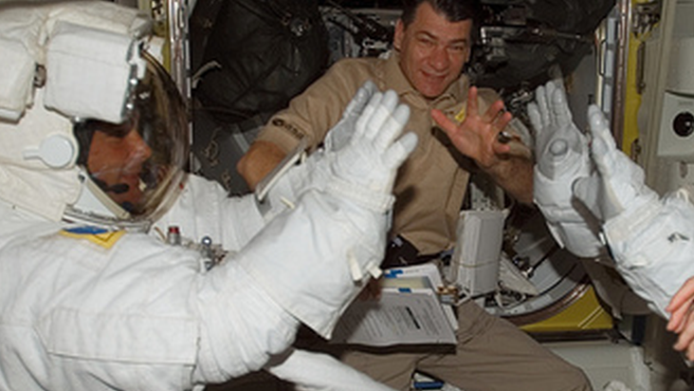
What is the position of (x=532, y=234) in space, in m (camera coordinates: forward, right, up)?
(3.42, 0.81, -0.17)

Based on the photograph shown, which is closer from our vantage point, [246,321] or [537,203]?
[246,321]

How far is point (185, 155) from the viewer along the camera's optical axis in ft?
6.52

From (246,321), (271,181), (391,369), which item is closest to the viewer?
(246,321)

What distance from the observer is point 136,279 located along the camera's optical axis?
159 cm

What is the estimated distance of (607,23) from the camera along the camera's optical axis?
9.81 ft

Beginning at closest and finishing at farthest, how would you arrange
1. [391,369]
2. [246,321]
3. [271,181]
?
[246,321] → [271,181] → [391,369]

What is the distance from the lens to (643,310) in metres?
2.72

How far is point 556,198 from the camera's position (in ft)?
7.25

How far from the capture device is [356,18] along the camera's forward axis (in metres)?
3.79

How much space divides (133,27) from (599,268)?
1780mm

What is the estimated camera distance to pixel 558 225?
88.8 inches

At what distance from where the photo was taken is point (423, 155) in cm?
286

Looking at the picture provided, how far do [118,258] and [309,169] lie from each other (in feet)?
1.76

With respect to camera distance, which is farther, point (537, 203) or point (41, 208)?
point (537, 203)

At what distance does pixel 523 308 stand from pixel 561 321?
16 cm

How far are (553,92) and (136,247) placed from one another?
4.10 ft

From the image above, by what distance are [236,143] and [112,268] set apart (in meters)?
2.17

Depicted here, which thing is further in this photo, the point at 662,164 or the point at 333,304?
the point at 662,164

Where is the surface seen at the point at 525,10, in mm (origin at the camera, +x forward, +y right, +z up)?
(3046, 694, 716)

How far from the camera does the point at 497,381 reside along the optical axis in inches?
109

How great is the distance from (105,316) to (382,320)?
1042 mm

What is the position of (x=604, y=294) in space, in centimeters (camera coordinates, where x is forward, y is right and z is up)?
(291, 97, -38)
